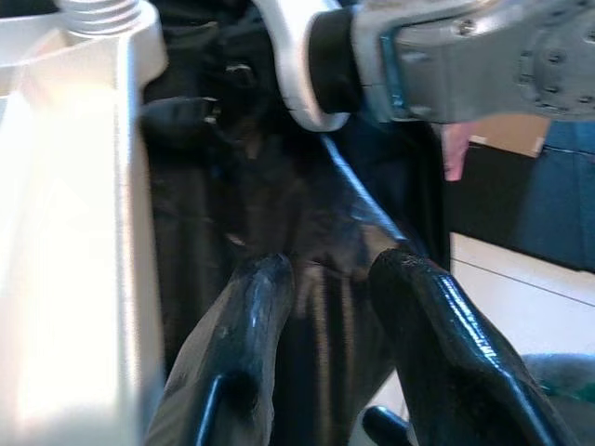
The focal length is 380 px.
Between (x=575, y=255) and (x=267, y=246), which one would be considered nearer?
(x=267, y=246)

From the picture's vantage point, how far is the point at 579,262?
2.885 ft

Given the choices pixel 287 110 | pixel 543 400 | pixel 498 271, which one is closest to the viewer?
pixel 543 400

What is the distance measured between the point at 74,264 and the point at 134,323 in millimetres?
40

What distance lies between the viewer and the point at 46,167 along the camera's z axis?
16.2 cm

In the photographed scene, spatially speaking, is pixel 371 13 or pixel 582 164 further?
pixel 582 164

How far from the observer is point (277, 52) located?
0.510 feet

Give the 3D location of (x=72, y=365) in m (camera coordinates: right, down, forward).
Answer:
(-0.072, 0.045, 0.117)

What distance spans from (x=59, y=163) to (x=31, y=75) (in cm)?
5.0

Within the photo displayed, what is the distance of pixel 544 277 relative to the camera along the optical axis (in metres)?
0.875

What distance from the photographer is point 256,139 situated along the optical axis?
17.8 cm

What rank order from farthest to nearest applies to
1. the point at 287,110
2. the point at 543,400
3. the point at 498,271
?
the point at 498,271, the point at 287,110, the point at 543,400

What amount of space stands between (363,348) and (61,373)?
100 mm

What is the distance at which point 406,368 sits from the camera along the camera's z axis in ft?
0.254

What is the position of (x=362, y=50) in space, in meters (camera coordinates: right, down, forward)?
(0.023, -0.066, 0.145)

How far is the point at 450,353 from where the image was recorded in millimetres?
61

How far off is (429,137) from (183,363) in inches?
6.95

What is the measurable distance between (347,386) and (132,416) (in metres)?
0.069

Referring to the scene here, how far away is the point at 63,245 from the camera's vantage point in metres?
0.141

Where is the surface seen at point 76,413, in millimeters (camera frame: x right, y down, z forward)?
(-66, 56, 109)

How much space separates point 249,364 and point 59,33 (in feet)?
0.655

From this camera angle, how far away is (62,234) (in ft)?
0.473
